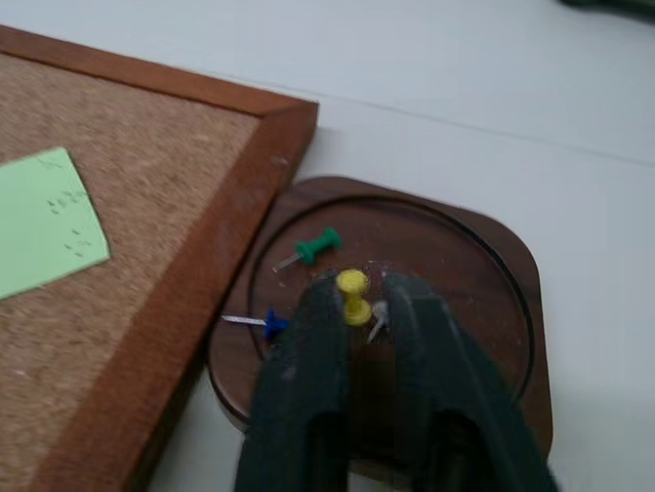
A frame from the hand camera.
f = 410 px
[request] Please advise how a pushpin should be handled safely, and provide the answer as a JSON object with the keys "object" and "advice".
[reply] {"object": "pushpin", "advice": "Grip it by the plastic head and keep the sharp metal point directed away from people and delicate surfaces."}
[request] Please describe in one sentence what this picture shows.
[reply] A dark two-fingered gripper is positioned over several colourful pushpins on a dark wooden tray, which sits on a white surface beside a wood-framed corkboard bearing a light green note.
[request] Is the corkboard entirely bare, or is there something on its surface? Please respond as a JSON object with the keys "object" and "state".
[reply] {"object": "corkboard", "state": "not bare; a piece of paper is on its surface"}
[request] How far away does the yellow pushpin near (354, 284) sit from the point where this was shot, in inches? No need to be exact.
[reply] Depth: 4 inches.
